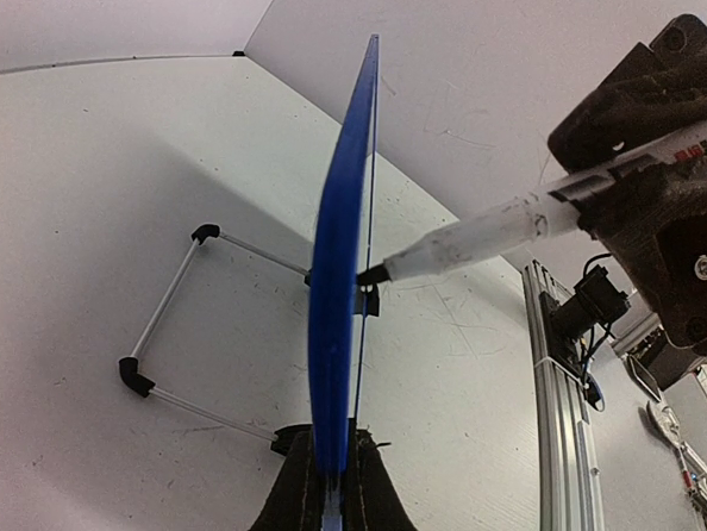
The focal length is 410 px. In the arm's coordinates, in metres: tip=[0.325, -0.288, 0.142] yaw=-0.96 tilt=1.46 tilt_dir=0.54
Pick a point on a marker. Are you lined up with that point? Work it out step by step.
Marker: at (545, 212)
Going straight down, the gripper lands at: (337, 443)
Gap right in the picture ≈ -0.003 m
Gap up in the picture ≈ 0.005 m
Picture right, in the arm's axes = (cos(yaw), sin(yaw)) = (cos(-0.96), sin(-0.96)) = (0.574, -0.819)
Picture up, in the arm's axes = (-sin(yaw), cos(yaw)) = (0.819, 0.574)
Move = gap right × picture right + gap up × picture up = -0.003 × (0.574, -0.819) + 0.005 × (0.819, 0.574) = (0.002, 0.005) m
New position = tip + move = (0.325, -0.288) + (0.002, 0.005) = (0.327, -0.283) m
Length of the move = √(0.002² + 0.005²) = 0.005 m
Lined up (within 0.02 m)? 0.005 < 0.02, so yes
